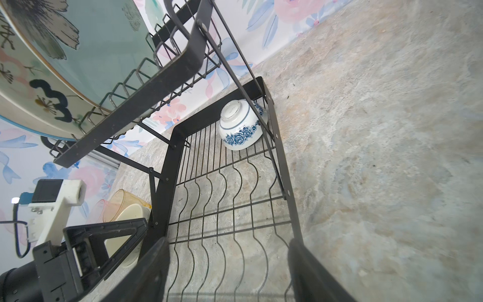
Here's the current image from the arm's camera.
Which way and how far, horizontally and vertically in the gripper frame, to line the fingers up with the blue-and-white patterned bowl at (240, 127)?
To line the gripper up with the blue-and-white patterned bowl at (240, 127) in its own frame, it should move 2.7 cm right and 2.2 cm down.
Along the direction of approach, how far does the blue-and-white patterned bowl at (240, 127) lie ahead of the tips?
Depth-wise, along the approach, the blue-and-white patterned bowl at (240, 127) lies in front of the fingers by 25.2 cm.
